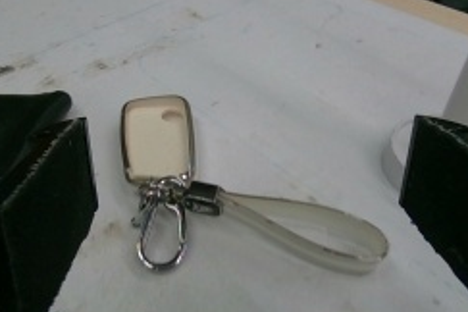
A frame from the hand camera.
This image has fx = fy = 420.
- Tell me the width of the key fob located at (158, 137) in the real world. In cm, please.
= 3.7
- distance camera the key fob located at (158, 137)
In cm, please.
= 22.6
